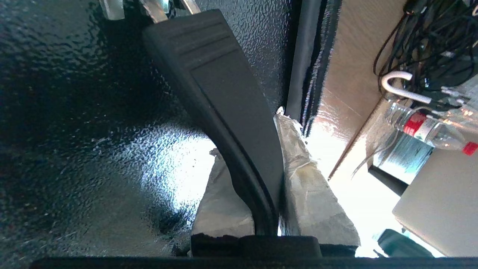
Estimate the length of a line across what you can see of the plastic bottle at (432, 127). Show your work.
Physical size ≈ 6.2 cm
Edge pixels: (425, 143), (436, 119)
Apparent size = √((436 - 425)² + (143 - 119)²) = 26 px
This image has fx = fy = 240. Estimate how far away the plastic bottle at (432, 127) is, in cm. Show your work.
Distance from the camera = focal length × physical size / apparent size = 240 × 6.2 / 26 = 57.2 cm
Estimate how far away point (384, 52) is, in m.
0.52
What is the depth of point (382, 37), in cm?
48.5
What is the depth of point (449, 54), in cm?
56.5
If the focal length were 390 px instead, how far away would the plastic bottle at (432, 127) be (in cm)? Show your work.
Distance from the camera = focal length × physical size / apparent size = 390 × 6.2 / 26 = 93.0 cm
